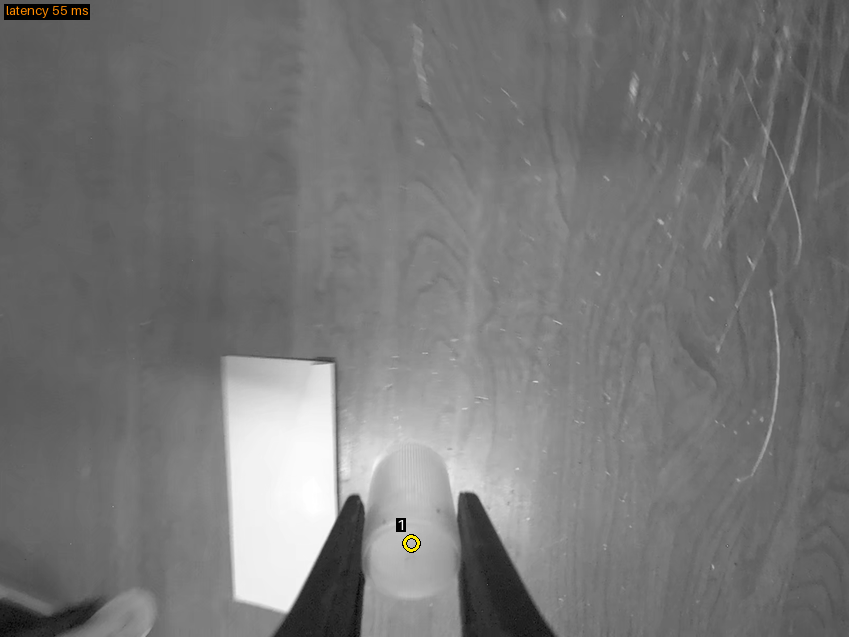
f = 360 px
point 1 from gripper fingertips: 0.014 m
